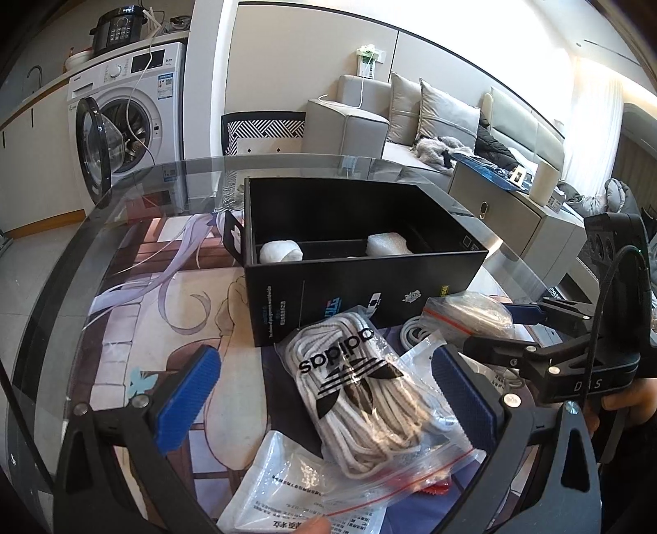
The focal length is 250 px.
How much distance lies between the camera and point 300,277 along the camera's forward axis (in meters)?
0.130

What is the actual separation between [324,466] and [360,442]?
3.6cm

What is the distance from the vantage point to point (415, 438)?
0.090m

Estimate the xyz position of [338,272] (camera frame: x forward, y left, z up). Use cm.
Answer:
(13.6, -0.6, 0.0)

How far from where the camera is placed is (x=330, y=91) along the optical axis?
1.313m

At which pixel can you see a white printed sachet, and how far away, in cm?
(288,485), 9.5 cm

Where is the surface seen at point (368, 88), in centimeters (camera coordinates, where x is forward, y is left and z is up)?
(123.8, -25.9, 114.3)

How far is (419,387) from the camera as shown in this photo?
0.108m

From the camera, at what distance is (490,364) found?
0.141 metres

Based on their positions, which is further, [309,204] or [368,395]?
[309,204]

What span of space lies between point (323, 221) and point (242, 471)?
8.69 inches

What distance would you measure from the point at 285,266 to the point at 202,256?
0.147 meters

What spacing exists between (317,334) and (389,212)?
0.166 m

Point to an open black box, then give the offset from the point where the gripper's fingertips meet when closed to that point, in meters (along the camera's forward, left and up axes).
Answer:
(370, 284), offset (0.019, -0.026, 0.028)

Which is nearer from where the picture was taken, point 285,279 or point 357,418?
point 357,418

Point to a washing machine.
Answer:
(132,111)

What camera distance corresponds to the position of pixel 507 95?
1369mm

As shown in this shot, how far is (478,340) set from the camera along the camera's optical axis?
143mm

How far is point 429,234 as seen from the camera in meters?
0.235

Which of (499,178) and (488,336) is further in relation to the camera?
(499,178)
